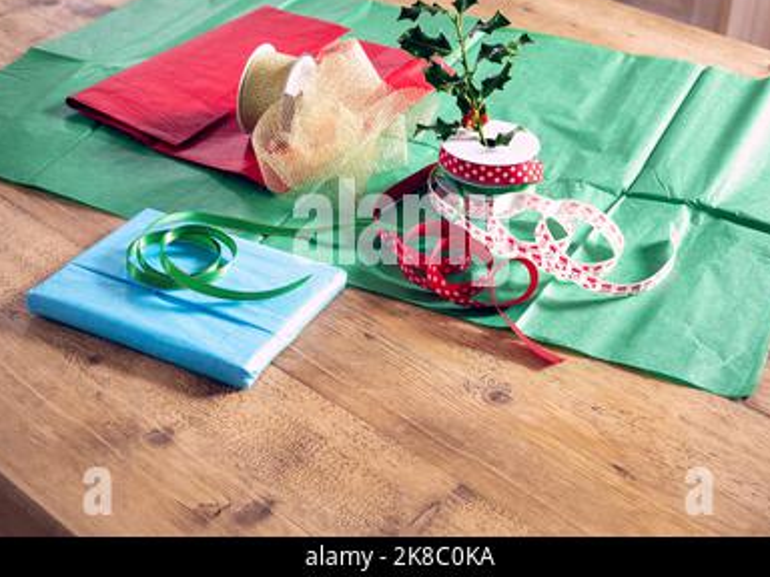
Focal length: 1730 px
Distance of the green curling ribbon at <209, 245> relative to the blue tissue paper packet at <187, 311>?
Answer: about 0.10 m
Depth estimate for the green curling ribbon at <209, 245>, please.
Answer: about 1.49 m
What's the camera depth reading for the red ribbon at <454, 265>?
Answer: about 1.48 m
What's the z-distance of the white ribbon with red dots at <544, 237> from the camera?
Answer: about 1.50 m
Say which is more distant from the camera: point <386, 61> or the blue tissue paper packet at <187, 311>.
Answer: point <386, 61>
